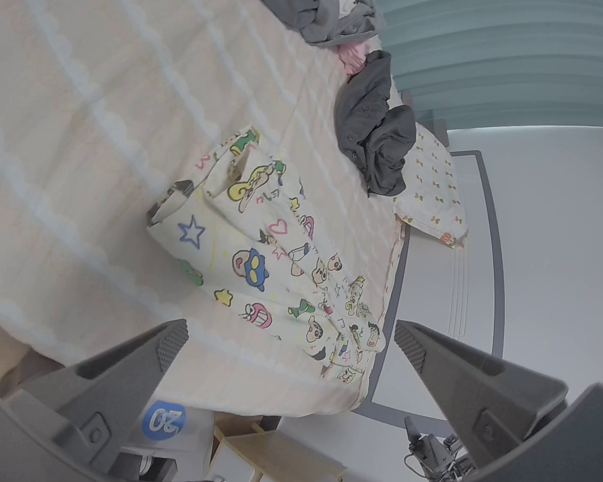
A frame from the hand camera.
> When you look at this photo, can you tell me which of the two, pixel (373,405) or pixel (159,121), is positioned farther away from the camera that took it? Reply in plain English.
Between pixel (373,405) and pixel (159,121), the more distant from the lens is pixel (373,405).
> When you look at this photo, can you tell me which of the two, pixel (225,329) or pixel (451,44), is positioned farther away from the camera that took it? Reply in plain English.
Between pixel (225,329) and pixel (451,44), the more distant from the lens is pixel (451,44).
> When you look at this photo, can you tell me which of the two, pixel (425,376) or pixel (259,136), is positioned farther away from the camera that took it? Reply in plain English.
Between pixel (425,376) and pixel (259,136), the more distant from the lens is pixel (259,136).
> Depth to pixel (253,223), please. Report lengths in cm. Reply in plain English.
Pixel (253,223) is at a depth of 21.1 cm.
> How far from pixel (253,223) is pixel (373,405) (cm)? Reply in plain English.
A string stretched from pixel (373,405) to pixel (253,223) would measure 84.4 cm.
